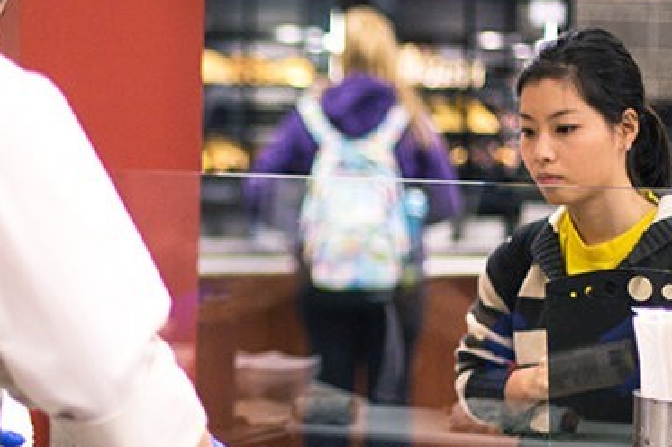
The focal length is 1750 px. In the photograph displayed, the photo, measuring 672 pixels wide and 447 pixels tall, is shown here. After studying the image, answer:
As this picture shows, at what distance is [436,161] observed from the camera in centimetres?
682

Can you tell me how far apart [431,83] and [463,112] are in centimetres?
21

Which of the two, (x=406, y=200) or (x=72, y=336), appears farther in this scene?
(x=406, y=200)

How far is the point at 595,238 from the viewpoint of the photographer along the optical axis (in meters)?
2.57

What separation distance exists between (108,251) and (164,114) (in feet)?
4.55

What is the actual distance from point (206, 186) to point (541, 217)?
0.60m

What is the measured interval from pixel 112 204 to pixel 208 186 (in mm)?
1193

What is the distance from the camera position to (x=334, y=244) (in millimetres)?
3557

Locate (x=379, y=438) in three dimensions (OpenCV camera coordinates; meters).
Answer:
(0.08, 0.38, 3.10)

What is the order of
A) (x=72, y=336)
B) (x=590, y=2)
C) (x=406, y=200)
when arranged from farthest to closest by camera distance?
(x=590, y=2), (x=406, y=200), (x=72, y=336)

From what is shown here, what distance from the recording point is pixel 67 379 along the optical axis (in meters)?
1.70

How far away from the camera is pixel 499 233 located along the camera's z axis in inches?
119

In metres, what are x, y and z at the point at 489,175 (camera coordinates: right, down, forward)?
(0.73, -0.23, 8.35)

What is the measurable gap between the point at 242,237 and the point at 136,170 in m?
0.48

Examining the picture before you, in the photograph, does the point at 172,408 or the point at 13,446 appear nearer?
the point at 172,408

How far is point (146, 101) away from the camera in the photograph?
309cm

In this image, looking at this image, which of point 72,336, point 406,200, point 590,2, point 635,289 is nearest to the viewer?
point 72,336

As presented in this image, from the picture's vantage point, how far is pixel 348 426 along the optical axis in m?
3.24

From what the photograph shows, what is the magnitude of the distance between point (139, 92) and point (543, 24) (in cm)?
542

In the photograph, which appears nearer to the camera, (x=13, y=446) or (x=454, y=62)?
(x=13, y=446)

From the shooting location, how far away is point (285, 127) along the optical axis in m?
6.25

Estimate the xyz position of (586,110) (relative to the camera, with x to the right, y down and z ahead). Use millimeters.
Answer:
(406, -183, 2864)

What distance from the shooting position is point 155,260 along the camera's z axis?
2.95 metres
